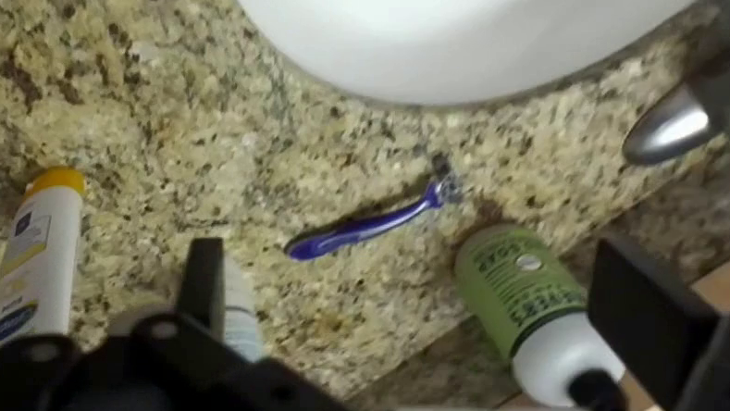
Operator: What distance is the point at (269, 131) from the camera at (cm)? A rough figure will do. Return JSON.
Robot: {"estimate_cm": 42}
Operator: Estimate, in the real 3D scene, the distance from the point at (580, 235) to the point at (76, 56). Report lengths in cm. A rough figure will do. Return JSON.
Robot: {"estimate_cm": 38}
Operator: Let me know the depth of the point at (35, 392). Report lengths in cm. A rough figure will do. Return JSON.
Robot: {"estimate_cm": 9}
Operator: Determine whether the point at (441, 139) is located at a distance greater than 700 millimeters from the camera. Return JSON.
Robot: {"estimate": false}
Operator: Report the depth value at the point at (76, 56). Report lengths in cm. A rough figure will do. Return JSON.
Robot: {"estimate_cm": 35}
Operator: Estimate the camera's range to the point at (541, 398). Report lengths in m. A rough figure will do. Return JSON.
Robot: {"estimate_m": 0.43}
